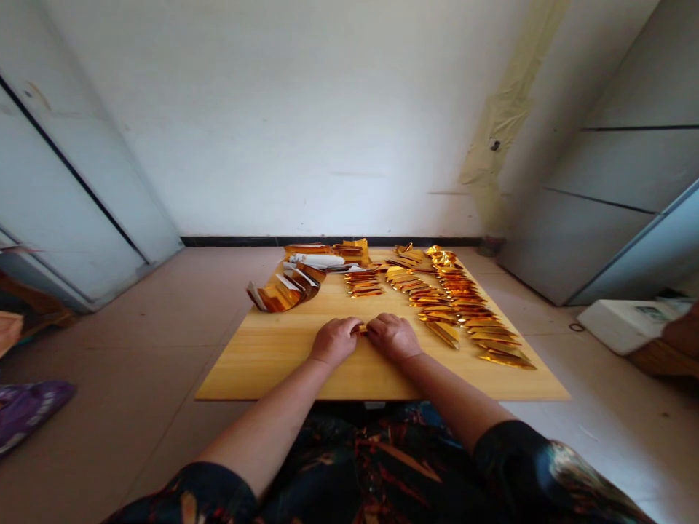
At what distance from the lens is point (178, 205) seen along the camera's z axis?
1.675 metres

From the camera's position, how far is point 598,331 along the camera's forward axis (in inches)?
40.52

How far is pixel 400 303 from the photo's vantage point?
56.4 cm

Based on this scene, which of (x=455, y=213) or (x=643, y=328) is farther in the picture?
(x=455, y=213)

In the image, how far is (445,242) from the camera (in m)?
1.893

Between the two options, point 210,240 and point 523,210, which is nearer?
point 523,210

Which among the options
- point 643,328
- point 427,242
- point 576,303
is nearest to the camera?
point 643,328

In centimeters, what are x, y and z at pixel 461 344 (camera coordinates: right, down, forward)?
(22.4, 21.9, 44.8)

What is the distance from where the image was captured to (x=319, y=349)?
39.0cm

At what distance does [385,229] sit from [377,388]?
157.0cm

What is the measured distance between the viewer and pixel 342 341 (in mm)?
408

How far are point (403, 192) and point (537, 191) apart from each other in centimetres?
80.9

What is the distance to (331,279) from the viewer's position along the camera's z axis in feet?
2.148

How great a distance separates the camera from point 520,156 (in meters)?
1.310

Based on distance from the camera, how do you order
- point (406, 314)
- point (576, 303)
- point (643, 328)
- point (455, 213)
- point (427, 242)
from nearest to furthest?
point (406, 314)
point (643, 328)
point (576, 303)
point (455, 213)
point (427, 242)

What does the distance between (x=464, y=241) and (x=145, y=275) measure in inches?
92.97

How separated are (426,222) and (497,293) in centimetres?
83.8

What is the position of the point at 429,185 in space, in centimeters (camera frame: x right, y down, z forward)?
(57.0, -72.7, 158.9)

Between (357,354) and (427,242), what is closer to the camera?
(357,354)

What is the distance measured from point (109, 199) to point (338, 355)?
1.724 metres

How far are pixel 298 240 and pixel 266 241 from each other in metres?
0.251

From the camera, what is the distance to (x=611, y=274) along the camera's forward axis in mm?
1043

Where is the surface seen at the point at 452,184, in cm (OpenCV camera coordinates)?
(72.1, -72.3, 155.0)
